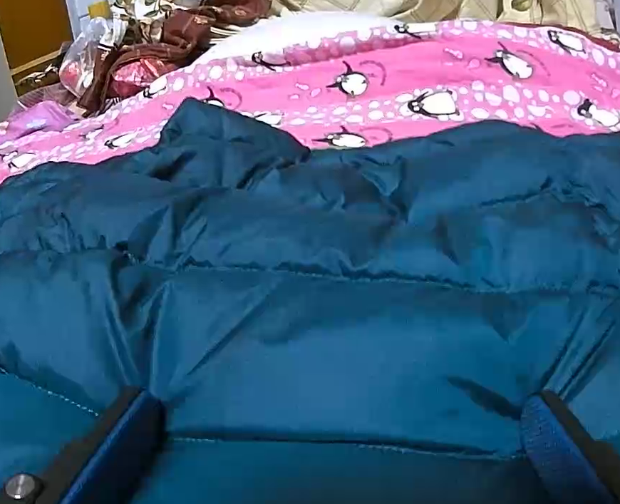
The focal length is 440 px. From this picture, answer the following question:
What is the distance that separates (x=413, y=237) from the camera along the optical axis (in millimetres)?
150

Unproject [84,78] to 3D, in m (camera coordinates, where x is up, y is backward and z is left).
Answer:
(0.414, -0.885, 0.541)

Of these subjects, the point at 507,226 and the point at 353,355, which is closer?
the point at 353,355

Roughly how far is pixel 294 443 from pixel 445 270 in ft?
0.242

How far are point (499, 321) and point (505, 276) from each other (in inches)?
0.99

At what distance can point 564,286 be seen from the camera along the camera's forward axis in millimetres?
129

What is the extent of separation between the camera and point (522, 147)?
0.183 meters

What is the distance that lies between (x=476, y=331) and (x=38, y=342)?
145 millimetres

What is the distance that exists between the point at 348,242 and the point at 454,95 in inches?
13.85

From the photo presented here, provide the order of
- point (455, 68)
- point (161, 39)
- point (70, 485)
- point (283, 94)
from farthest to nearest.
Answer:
point (161, 39)
point (283, 94)
point (455, 68)
point (70, 485)

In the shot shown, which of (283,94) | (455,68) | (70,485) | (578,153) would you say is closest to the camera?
(70,485)

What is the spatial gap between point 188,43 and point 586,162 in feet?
2.829

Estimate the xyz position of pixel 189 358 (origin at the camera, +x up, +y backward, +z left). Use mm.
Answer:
(-31, -125, 36)

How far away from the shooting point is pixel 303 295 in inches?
5.22

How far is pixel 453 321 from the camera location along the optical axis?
116 millimetres

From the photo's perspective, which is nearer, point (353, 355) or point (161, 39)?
point (353, 355)

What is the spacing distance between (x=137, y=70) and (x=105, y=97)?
10.6 cm

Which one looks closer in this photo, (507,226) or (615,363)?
(615,363)

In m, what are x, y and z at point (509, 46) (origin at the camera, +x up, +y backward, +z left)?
(0.242, -0.431, -0.228)

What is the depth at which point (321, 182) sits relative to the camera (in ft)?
0.615

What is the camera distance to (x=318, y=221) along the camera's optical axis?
0.161 metres

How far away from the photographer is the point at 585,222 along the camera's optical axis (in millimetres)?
143

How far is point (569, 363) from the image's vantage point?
0.108 m
